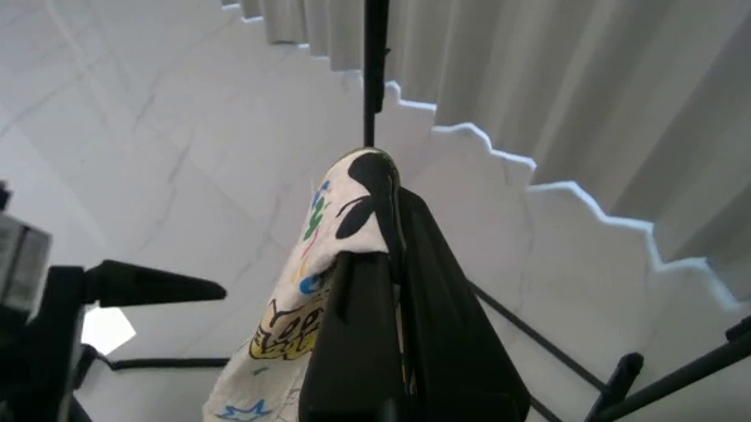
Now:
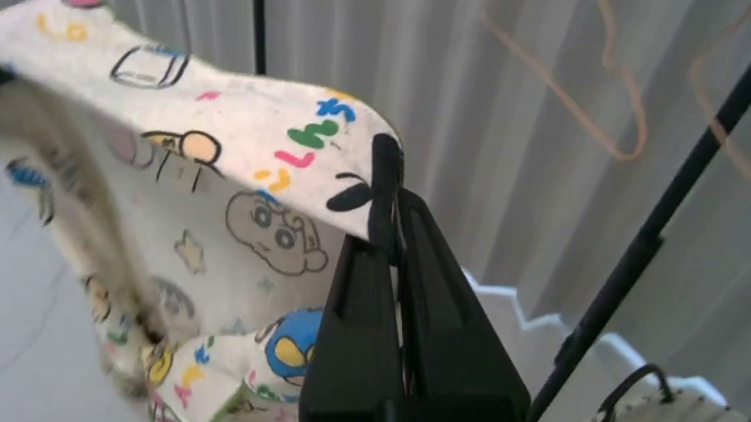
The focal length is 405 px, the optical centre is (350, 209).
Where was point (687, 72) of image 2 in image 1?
out of view
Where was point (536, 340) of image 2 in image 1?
[671, 285]
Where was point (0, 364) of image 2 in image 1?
[135, 249]
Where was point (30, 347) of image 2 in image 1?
[157, 236]
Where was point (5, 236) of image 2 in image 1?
[129, 130]
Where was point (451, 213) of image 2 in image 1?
[590, 129]
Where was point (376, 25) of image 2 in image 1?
out of view
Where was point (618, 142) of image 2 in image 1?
out of view
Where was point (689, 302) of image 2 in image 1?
out of view
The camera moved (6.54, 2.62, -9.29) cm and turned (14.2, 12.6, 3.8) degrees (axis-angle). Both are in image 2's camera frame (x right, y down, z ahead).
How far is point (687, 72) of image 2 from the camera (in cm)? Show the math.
In image 1: out of view, so can't triangulate
Estimated depth: about 86.5 cm
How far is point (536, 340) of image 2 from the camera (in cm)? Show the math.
In image 1: (671, 285)
Lens distortion: too large to triangulate
Estimated depth: about 128.2 cm
